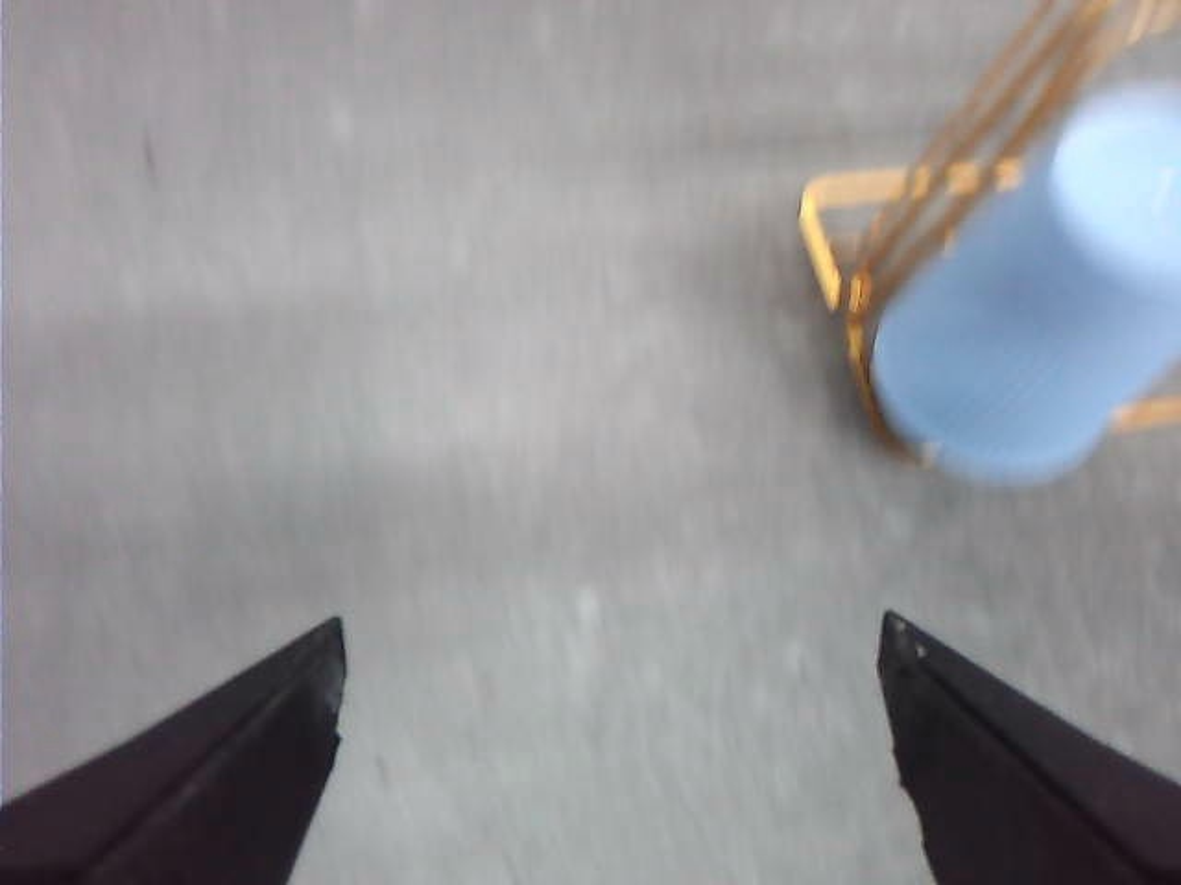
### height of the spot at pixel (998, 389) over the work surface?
about 0.082 meters

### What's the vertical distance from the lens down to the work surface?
about 0.301 meters

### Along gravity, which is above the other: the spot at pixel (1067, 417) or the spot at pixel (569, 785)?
the spot at pixel (1067, 417)

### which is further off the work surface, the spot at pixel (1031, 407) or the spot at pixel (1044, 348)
the spot at pixel (1044, 348)

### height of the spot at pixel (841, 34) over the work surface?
about 0.000 meters

